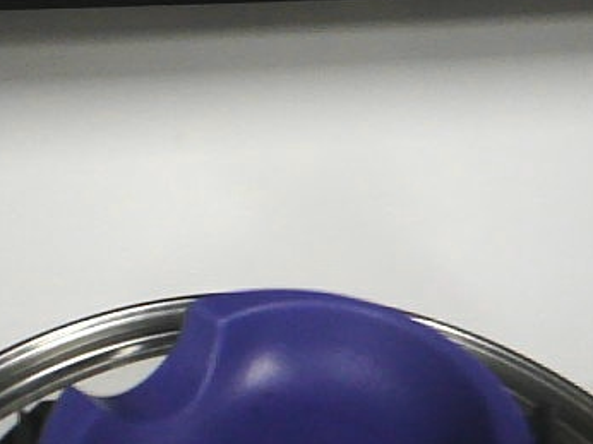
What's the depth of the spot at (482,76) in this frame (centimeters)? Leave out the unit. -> 42.8
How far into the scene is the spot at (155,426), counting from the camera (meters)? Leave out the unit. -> 0.110
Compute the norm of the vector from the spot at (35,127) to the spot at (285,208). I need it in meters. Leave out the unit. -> 0.128
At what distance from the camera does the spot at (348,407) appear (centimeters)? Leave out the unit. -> 12.0
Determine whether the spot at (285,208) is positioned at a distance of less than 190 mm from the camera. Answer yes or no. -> no
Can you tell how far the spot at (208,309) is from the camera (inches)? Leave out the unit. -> 4.9
